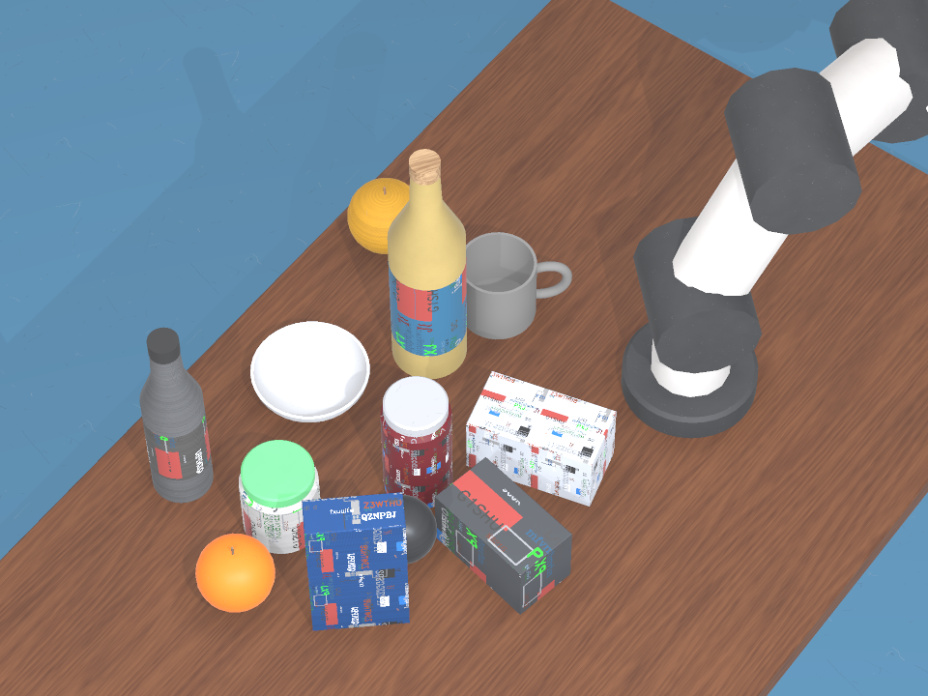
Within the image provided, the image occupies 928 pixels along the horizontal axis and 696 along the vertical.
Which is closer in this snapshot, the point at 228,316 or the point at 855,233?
the point at 855,233

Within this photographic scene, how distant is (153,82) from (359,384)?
1323 millimetres

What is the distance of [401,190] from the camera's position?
312.2 cm

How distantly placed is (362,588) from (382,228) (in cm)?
43.6

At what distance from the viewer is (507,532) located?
2877mm

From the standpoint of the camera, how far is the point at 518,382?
9.767ft

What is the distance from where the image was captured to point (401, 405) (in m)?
2.88

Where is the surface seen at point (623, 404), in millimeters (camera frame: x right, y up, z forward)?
(159, -57, 3051)

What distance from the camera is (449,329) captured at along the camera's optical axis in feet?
9.88

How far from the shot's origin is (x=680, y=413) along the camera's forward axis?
3.00 m

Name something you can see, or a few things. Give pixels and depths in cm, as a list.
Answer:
- jar (417, 439): 287.7 cm

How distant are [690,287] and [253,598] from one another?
507mm

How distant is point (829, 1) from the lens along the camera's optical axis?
171.04 inches

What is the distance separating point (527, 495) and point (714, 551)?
7.77 inches

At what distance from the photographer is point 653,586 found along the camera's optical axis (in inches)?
115.26

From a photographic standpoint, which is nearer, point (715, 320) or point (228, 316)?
point (715, 320)

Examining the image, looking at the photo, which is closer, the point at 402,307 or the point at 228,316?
the point at 402,307

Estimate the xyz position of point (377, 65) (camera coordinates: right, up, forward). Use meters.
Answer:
(-0.122, 0.397, 4.279)
